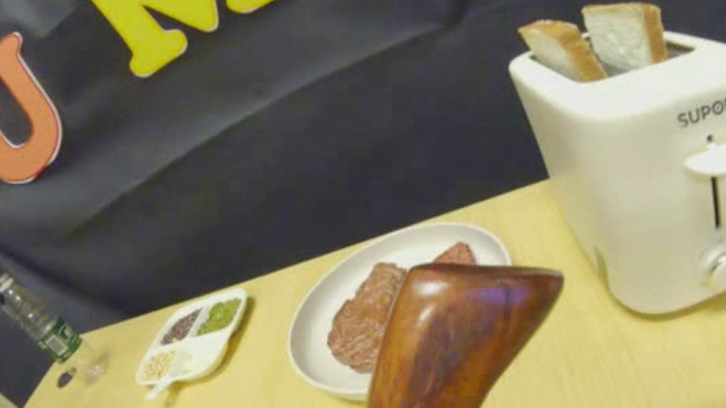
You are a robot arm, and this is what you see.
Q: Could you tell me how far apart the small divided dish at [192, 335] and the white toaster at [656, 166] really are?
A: 515 millimetres
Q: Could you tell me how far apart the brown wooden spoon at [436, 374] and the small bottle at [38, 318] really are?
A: 657 millimetres
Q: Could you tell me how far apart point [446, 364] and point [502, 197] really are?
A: 422 millimetres
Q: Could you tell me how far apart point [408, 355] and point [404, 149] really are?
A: 617 millimetres
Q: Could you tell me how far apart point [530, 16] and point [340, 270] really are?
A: 473 millimetres
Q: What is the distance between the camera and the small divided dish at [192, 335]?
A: 489 millimetres
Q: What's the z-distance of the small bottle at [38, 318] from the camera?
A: 487 millimetres
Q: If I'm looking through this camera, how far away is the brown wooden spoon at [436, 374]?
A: 74 millimetres
